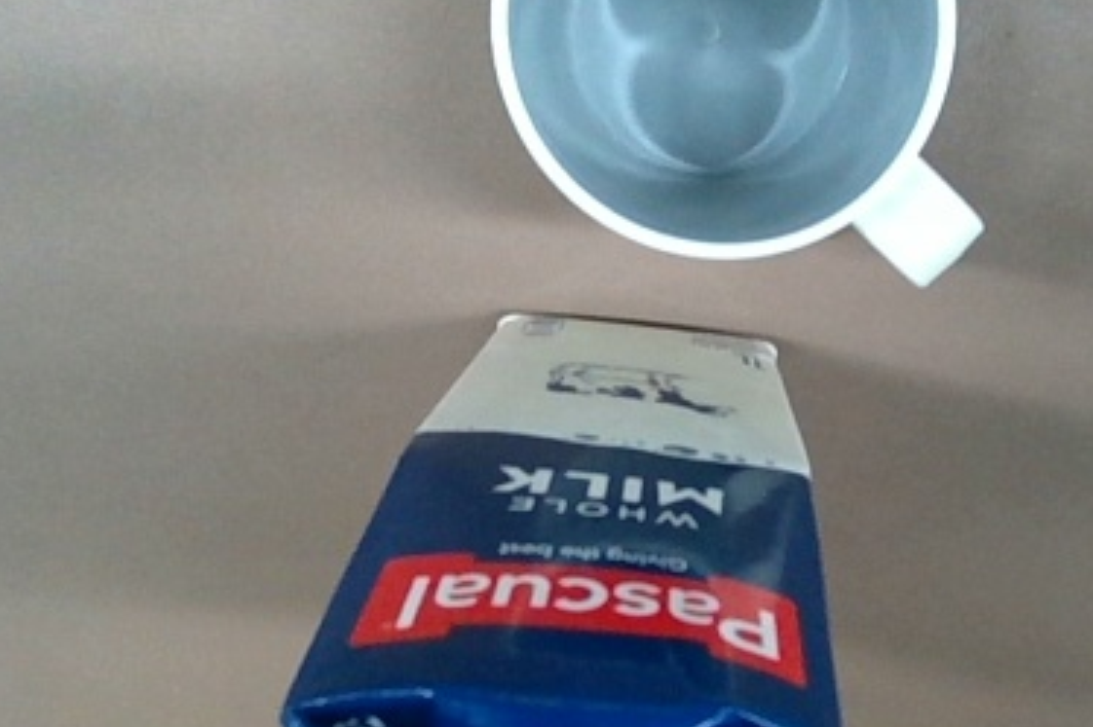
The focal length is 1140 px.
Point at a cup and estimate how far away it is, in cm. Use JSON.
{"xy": [726, 21], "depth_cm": 28.4}
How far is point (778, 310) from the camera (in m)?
0.307
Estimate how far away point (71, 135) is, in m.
0.301
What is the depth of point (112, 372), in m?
0.320
